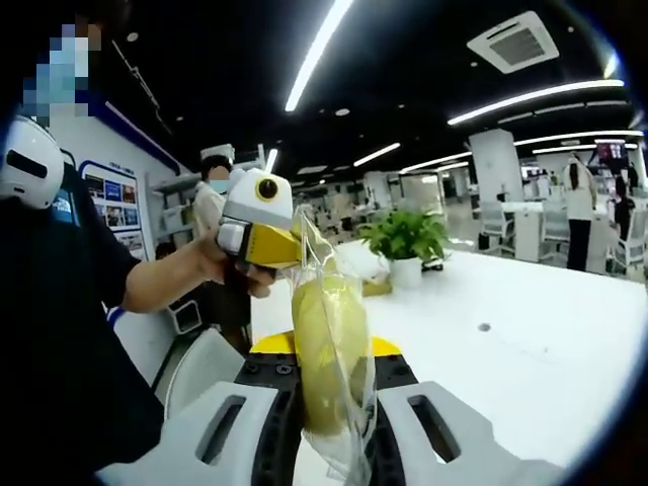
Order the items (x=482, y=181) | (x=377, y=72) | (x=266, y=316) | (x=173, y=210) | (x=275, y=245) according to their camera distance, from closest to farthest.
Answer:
1. (x=275, y=245)
2. (x=266, y=316)
3. (x=173, y=210)
4. (x=377, y=72)
5. (x=482, y=181)

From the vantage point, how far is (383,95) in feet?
9.128

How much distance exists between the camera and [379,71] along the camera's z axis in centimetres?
213.4

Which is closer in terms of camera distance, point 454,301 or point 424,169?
point 454,301

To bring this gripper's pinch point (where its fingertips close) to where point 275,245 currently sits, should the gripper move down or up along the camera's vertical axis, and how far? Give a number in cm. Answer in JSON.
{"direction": "up", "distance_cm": 5.2}

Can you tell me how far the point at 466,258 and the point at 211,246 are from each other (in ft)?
3.808

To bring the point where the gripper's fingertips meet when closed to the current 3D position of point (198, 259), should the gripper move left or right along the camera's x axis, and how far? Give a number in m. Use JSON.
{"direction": "left", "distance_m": 0.172}

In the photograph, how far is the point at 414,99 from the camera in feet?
9.439

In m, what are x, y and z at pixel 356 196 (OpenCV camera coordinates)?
(0.809, -1.122, 5.503)

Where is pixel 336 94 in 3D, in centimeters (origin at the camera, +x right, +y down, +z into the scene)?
(16.0, -217.4, 267.9)

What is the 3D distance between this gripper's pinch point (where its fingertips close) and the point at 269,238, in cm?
7.2

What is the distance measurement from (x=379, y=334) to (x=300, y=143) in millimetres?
4430

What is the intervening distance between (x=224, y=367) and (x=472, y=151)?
623.4 centimetres

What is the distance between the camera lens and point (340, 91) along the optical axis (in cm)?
260.7

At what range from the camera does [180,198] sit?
113.99 inches

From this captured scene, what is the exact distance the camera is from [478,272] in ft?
2.503

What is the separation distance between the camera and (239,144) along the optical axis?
11.780 ft

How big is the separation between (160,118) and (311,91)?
2148 mm

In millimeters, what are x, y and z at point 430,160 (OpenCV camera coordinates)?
(2805, -2123, 4973)

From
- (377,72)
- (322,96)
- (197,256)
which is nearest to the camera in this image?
(197,256)

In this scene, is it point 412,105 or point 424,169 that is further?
point 424,169

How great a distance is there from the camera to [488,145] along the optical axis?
12.661ft

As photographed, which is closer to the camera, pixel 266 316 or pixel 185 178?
pixel 266 316

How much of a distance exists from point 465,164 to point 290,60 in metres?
5.068

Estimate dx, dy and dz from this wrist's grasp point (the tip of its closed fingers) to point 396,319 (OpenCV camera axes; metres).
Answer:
(0.213, 0.199, 0.497)

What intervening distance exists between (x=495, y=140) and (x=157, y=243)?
6887 millimetres

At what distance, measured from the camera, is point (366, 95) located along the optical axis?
2768 mm
